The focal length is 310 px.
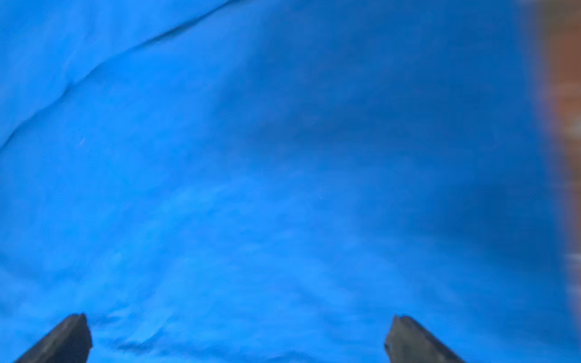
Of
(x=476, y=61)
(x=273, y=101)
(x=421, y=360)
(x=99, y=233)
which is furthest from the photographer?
(x=99, y=233)

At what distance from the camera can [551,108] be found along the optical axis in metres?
0.120

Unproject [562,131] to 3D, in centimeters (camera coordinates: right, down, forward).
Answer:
(8.9, -1.7, 12.1)

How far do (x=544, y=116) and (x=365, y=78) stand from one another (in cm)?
5.9

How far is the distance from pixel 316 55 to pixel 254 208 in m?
0.074

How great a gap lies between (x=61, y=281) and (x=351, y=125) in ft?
0.746

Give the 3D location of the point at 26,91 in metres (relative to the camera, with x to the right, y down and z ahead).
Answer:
(-0.188, -0.060, 0.184)

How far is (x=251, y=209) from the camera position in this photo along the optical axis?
0.156 m

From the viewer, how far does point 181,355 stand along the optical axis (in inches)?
7.22

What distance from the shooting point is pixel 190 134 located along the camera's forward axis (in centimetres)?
15.8

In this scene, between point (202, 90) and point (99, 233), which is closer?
point (202, 90)

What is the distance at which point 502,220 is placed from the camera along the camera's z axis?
0.425ft

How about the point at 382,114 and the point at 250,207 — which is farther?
the point at 250,207

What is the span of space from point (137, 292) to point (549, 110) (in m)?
0.214

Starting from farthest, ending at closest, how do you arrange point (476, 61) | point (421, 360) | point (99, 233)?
point (99, 233), point (476, 61), point (421, 360)

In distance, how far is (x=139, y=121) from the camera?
0.539 feet

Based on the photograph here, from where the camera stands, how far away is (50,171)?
7.60 inches

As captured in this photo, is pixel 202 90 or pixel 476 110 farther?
pixel 202 90

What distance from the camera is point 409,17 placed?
0.124 m

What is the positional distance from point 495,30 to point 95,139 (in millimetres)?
205

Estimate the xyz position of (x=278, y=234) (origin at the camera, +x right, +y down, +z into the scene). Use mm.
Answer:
(-7, 24, 155)

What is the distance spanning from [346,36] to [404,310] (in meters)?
0.110

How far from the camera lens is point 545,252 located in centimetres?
12.8
